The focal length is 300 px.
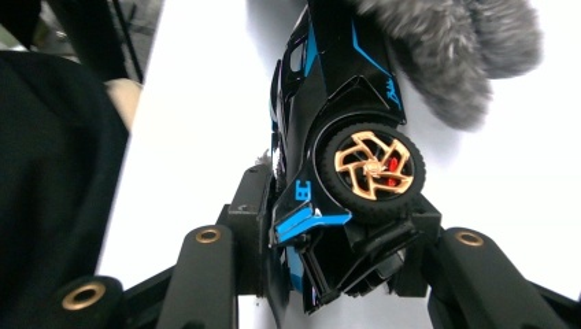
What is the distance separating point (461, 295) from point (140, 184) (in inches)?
5.23

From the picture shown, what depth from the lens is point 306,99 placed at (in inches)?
3.06

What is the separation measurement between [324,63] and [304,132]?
0.068ft

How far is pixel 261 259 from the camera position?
0.073 meters

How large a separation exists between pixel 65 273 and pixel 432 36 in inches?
9.39

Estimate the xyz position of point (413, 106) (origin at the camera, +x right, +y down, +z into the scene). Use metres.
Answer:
(0.066, -0.031, 0.160)

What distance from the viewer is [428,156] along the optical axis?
146mm

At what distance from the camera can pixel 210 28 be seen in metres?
0.189

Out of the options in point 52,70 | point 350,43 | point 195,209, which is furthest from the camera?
point 52,70

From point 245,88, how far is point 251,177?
0.298ft

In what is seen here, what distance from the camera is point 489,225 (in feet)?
0.426

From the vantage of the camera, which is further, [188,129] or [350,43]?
[188,129]

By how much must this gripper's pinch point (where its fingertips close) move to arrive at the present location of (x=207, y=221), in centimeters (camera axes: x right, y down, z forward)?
(-4.5, 1.8, 1.8)

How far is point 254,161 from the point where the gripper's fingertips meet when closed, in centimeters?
4.2

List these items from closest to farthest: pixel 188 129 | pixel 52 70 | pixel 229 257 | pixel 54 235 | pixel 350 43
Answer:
1. pixel 229 257
2. pixel 350 43
3. pixel 188 129
4. pixel 54 235
5. pixel 52 70

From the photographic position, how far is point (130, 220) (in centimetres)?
13.1

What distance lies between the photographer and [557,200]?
13.5 cm

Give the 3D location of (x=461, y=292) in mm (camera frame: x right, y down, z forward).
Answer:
(31, 24, 54)

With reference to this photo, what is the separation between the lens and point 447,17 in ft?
0.325

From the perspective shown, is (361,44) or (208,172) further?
(208,172)

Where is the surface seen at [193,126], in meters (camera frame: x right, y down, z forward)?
(-0.050, -0.019, 0.154)

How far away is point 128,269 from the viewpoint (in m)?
0.121

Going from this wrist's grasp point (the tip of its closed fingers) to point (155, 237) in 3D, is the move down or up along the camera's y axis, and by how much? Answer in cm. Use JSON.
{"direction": "down", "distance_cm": 2.5}

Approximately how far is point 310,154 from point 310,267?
1.07 inches

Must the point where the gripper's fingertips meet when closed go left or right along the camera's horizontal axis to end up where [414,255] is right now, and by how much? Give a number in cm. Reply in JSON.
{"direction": "right", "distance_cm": 2.0}

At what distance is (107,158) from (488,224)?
0.250 metres

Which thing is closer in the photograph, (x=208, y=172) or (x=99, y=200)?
(x=208, y=172)
